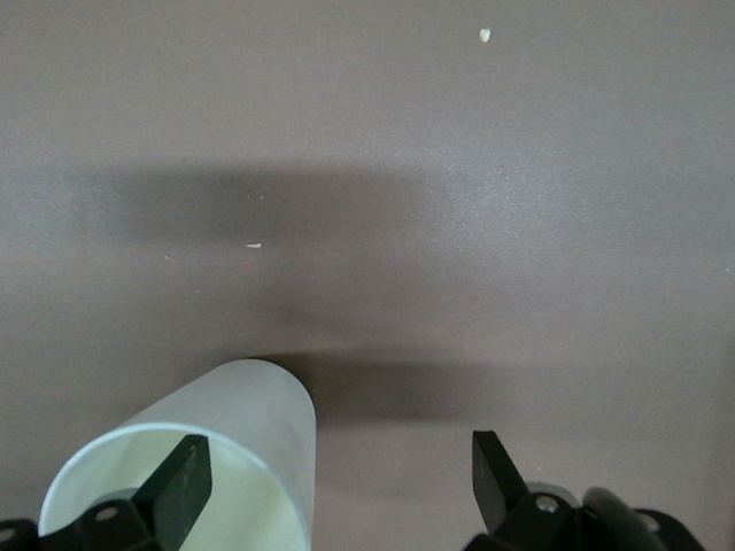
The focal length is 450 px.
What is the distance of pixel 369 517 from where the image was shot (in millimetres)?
208

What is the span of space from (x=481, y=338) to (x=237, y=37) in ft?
0.525

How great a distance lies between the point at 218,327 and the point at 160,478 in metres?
0.083

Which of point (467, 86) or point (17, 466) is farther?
point (17, 466)

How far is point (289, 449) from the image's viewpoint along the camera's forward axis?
0.137 metres

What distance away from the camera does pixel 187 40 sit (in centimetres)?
17.7

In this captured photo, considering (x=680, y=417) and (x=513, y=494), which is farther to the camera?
(x=680, y=417)

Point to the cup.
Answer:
[247,419]

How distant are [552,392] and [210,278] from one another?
0.520 ft

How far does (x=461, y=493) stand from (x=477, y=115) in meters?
0.168

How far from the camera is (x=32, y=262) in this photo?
7.58 inches

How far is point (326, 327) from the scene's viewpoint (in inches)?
7.65

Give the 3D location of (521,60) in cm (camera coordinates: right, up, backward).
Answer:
(6.0, 8.6, -17.5)

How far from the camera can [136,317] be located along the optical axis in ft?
0.642

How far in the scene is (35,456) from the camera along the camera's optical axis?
207 millimetres

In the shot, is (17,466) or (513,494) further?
(17,466)

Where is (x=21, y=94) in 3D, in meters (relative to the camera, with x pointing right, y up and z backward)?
(-0.144, 0.075, -0.181)

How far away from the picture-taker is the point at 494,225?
186 mm
